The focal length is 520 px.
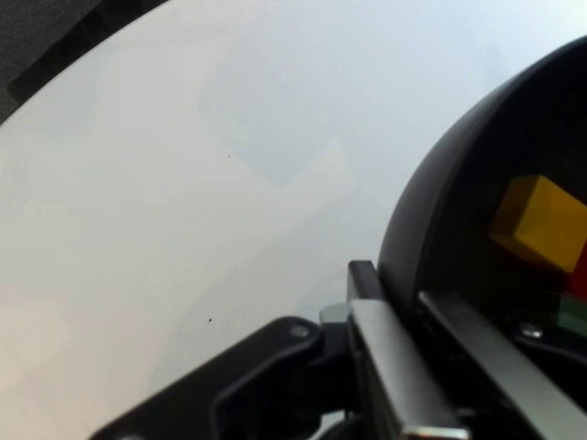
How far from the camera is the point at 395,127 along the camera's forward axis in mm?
352

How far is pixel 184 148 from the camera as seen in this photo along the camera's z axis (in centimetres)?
31.6

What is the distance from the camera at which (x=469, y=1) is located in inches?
14.23

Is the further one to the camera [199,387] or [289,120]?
[289,120]

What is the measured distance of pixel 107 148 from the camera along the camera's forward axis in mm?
305

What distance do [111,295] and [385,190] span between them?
18.9 centimetres

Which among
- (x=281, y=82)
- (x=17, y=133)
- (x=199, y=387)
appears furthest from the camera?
(x=281, y=82)

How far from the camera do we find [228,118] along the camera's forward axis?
0.32 m

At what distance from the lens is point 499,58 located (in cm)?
37.0

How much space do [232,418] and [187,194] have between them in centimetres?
23.6

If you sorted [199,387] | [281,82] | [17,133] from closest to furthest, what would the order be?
[199,387] < [17,133] < [281,82]

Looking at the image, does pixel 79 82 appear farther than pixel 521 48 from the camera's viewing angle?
No

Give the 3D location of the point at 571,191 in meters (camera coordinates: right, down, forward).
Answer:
(0.109, -0.011, 0.204)

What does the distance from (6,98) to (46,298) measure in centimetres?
81.6

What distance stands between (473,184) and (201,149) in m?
0.18

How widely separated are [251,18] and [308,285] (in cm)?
17.4

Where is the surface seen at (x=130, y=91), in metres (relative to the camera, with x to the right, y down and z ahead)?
(-0.097, -0.077, 0.307)

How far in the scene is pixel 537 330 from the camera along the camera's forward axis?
113 millimetres

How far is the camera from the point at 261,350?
0.11 m

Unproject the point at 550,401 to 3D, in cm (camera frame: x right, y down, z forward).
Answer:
(4.0, 2.8, 8.1)

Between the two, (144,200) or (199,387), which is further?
(144,200)

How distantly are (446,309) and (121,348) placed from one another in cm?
24.8

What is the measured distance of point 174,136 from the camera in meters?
0.32
